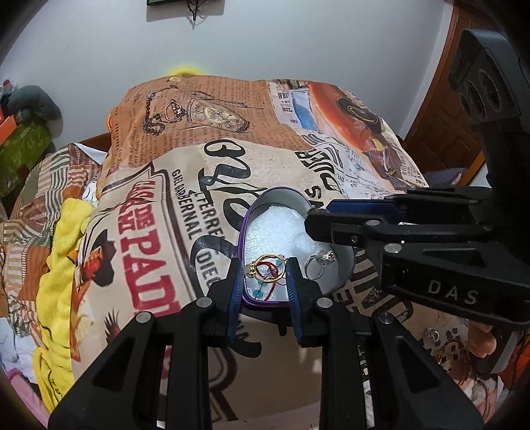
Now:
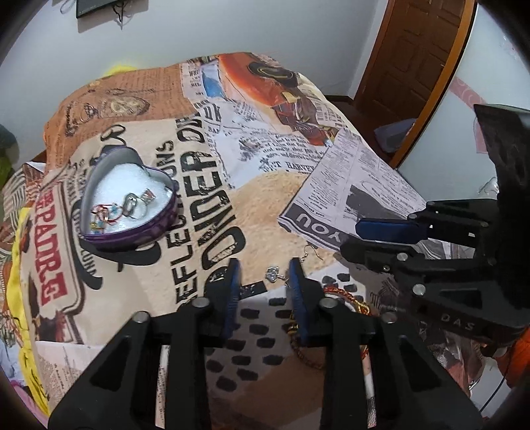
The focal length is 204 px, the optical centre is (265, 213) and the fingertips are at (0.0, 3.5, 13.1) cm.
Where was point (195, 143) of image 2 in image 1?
[338, 194]
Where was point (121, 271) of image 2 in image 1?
[284, 335]
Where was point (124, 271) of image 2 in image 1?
[287, 335]
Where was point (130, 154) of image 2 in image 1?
[297, 199]
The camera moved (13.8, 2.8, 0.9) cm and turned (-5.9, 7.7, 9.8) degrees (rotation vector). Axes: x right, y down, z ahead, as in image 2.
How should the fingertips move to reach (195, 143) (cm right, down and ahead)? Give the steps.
Same point in image 1: (338, 194)
Lens distortion: too large to triangulate
Depth ≈ 23.4 cm
Right of the camera ≈ -8.8 cm
Down from the camera ≈ -8.8 cm
Offset = (right, down, depth) − fingertips = (-8.8, -8.8, 23.4) − (0.0, 3.5, 13.1) = (-8.8, -12.3, 10.3) cm
Between the fingers? no
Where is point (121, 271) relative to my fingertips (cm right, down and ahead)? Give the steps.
Same point in image 1: (284, 335)
Lens distortion: too large to triangulate
Depth ≈ 14.2 cm
Right of the camera ≈ -12.8 cm
Down from the camera ≈ 5.2 cm
Offset = (right, down, depth) − fingertips = (-12.8, 5.2, 14.2) − (0.0, 3.5, 13.1) = (-12.8, 1.7, 1.1) cm
Between the fingers? no
